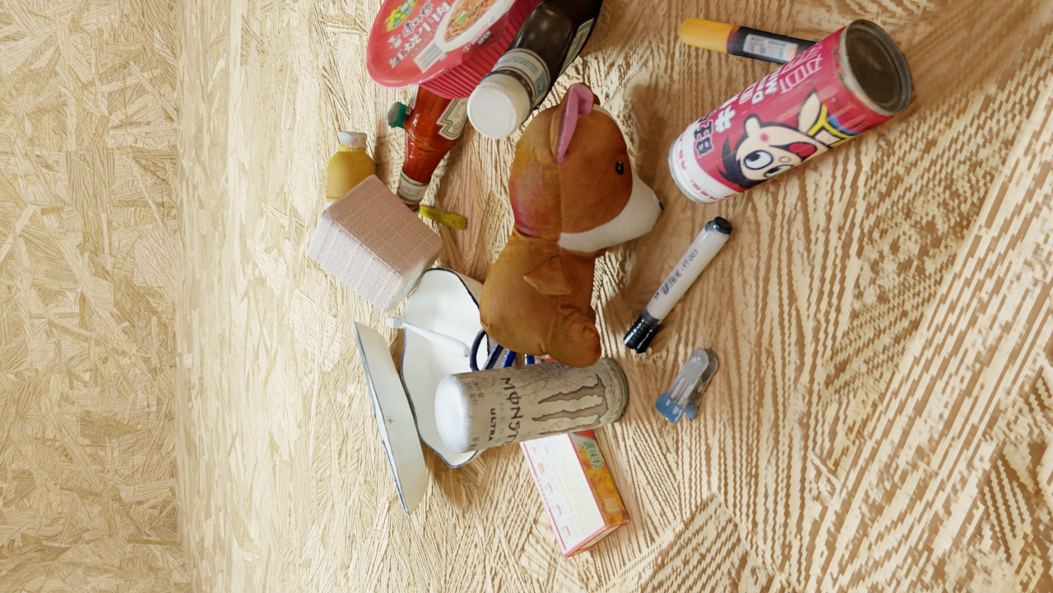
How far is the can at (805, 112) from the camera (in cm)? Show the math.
Edge pixels: (675, 183), (900, 52)
Physical span ≈ 15.0 cm
Span in the image = √((900 − 675)² + (183 − 52)²) = 260 px
Focal length ≈ 750 px
Distance = focal length × physical span / span in the image = 750 × 15.0 / 260 = 43.3 cm
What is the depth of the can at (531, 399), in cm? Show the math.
Edge pixels: (434, 416), (628, 391)
Physical span ≈ 15.1 cm
Span in the image = √((628 − 434)² + (416 − 391)²) = 196 px
Distance = focal length × physical span / span in the image = 750 × 15.1 / 196 = 57.8 cm
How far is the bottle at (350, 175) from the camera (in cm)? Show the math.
Edge pixels: (338, 131), (335, 201)
Physical span ≈ 9.3 cm
Span in the image = √((338 − 335)² + (201 − 131)²) = 70 px
Distance = focal length × physical span / span in the image = 750 × 9.3 / 70 = 99.6 cm
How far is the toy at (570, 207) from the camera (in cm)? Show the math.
Edge pixels: (583, 83), (520, 354)
Physical span ≈ 20.4 cm
Span in the image = √((583 − 520)² + (354 − 83)²) = 278 px
Distance = focal length × physical span / span in the image = 750 × 20.4 / 278 = 55.0 cm
